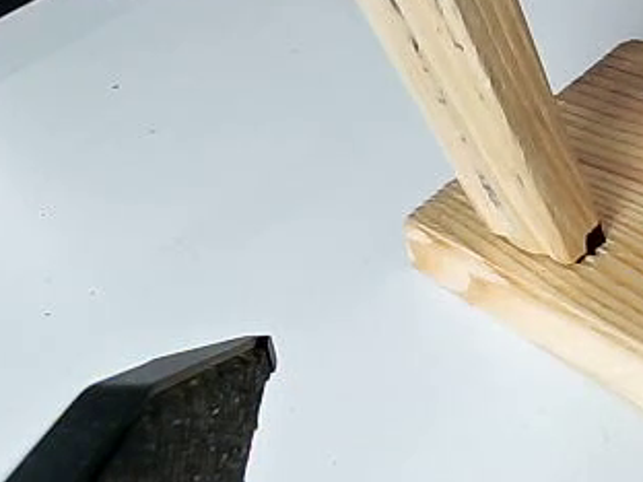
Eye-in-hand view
Question: what is distance of pixel (596, 480) to the camera
Answer: about 16.0 cm

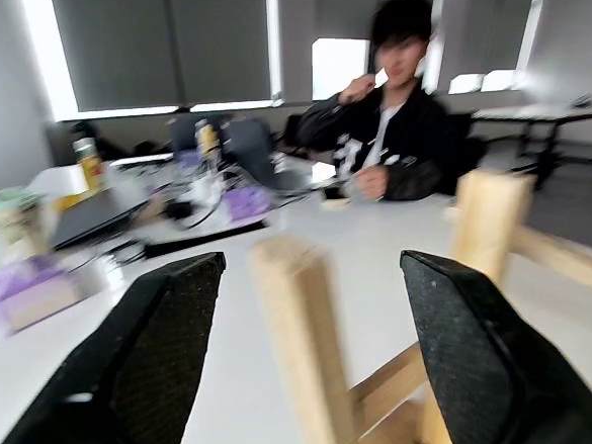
Question: what is distance of pixel (177, 305) to the camera
Answer: about 7.0 cm

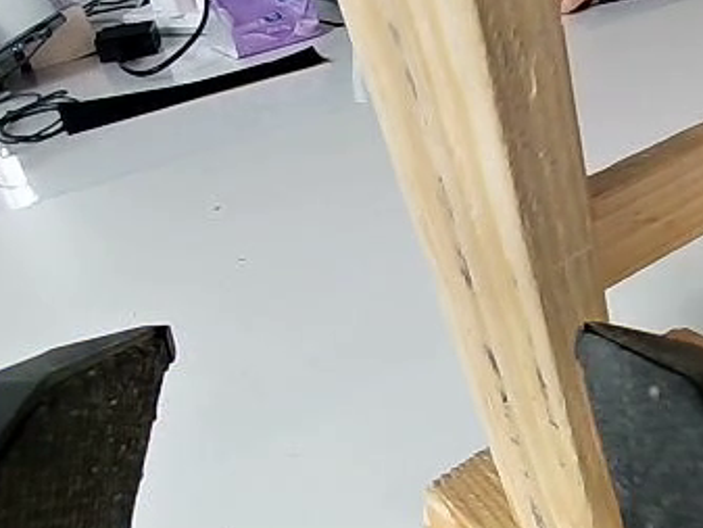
Question: what is distance of pixel (395, 109) to the camera
Answer: about 12.9 cm

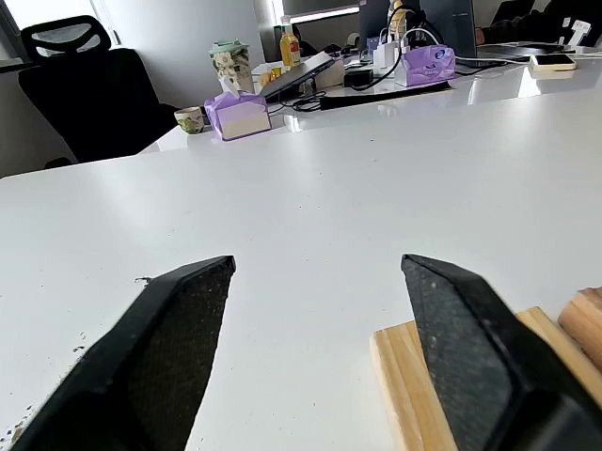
Question: what is distance of pixel (257, 414) to the camera
Answer: about 14.3 cm

